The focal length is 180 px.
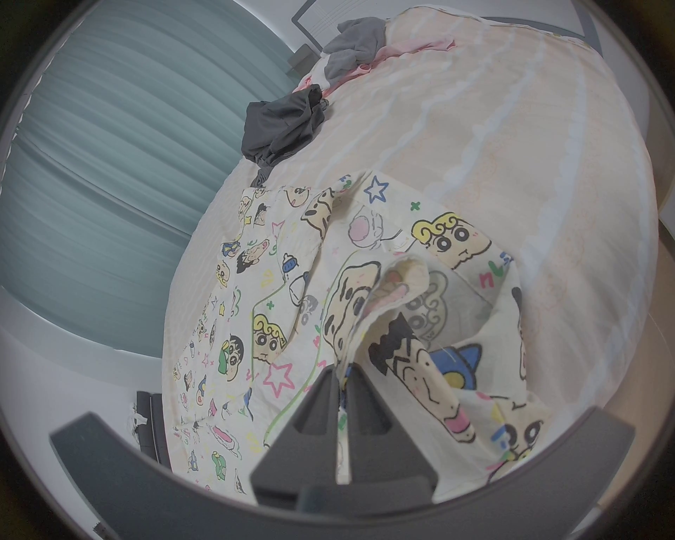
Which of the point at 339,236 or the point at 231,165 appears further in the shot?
the point at 231,165

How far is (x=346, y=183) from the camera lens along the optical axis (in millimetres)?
151

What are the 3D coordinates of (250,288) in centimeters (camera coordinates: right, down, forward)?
(-10.4, 2.2, 20.7)

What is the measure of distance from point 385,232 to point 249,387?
188 millimetres

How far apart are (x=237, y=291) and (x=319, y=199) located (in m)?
0.16

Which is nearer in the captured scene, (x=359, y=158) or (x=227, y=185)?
(x=359, y=158)

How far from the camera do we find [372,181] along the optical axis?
0.15 metres

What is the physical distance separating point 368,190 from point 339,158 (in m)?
0.10

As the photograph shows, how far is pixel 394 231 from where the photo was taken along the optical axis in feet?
0.42

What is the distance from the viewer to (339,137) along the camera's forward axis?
244 millimetres

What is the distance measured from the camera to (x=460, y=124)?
124mm

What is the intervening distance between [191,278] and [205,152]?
1062 millimetres

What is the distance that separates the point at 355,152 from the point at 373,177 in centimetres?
8.5

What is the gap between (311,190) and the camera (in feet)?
0.68

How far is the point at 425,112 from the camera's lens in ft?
0.51

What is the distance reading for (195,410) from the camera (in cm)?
24.1

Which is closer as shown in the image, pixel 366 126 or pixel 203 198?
pixel 366 126

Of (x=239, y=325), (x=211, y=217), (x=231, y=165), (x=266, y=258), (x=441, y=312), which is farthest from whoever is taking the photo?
(x=231, y=165)

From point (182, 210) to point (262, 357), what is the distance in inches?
61.38

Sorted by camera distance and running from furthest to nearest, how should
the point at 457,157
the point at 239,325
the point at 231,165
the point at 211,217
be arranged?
the point at 231,165 > the point at 211,217 > the point at 239,325 > the point at 457,157

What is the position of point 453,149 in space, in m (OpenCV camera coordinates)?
(0.101, -0.105, 0.123)

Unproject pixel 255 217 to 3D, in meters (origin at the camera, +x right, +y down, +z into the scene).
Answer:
(-0.135, -0.087, 0.281)

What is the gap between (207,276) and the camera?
404 mm
